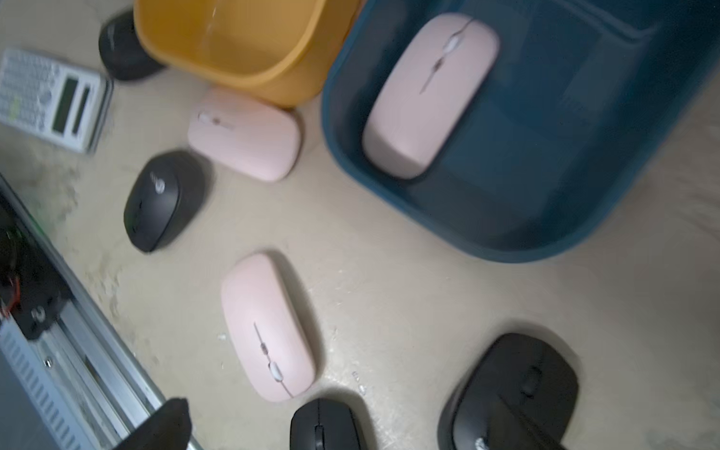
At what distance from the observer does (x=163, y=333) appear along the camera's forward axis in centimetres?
29.0

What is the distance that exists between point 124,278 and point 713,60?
1.441 feet

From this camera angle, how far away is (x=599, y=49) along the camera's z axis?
0.232 meters

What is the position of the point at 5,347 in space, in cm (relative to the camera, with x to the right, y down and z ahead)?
(-40.7, 13.1, 33.4)

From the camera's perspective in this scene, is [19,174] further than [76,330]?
Yes

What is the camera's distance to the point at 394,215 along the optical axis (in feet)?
0.830

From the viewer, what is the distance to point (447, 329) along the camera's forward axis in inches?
9.21

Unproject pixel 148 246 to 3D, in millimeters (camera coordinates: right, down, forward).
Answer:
(-195, 18, 282)

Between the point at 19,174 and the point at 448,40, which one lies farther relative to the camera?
the point at 19,174

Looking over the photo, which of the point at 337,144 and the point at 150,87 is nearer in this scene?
the point at 337,144

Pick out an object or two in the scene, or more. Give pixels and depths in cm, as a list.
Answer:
- black mouse (525, 379): 19.8 cm

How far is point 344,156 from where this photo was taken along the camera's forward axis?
0.199m

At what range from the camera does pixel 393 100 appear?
231 millimetres

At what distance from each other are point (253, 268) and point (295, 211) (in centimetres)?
5.7

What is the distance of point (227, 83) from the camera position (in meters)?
0.225

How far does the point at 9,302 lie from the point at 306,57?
0.412 meters

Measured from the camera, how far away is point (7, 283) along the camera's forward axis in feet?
1.069

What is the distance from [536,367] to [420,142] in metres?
0.151
